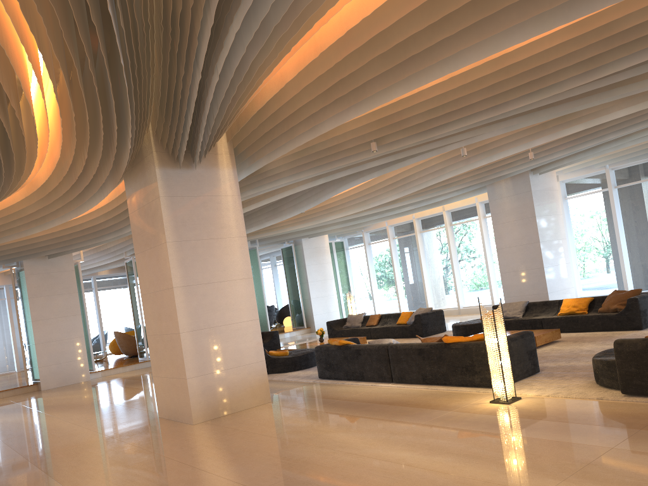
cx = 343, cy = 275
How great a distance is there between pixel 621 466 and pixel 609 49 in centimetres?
451

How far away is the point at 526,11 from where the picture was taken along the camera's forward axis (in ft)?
15.9

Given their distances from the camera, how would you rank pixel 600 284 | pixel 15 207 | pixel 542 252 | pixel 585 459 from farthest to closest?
pixel 600 284 → pixel 542 252 → pixel 15 207 → pixel 585 459

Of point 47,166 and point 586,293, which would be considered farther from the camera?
point 586,293

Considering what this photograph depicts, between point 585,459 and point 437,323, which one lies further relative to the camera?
point 437,323

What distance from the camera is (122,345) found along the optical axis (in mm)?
19119

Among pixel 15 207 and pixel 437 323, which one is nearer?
pixel 15 207

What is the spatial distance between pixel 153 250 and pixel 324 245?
539 inches

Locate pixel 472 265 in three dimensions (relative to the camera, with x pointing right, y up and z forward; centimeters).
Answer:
(421, 32, 1833)

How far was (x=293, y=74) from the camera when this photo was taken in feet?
20.4

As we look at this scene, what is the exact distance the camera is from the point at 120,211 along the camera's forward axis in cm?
1163

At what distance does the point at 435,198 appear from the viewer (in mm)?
15783

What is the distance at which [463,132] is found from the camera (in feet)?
28.2

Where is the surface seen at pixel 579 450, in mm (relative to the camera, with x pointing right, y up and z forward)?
(1839, -1368, 4374)

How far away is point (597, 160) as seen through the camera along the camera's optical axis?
14388 millimetres

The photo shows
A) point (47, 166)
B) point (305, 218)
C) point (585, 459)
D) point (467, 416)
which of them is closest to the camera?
point (585, 459)

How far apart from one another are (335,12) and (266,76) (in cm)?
130

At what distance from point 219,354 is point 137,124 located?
3274 mm

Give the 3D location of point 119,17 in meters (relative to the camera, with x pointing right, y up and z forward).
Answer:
(-2.37, 2.72, 5.92)

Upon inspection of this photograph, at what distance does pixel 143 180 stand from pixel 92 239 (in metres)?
6.66

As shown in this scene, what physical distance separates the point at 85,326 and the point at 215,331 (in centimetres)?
1012

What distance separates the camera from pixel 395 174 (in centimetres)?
1261

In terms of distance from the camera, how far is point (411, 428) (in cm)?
577
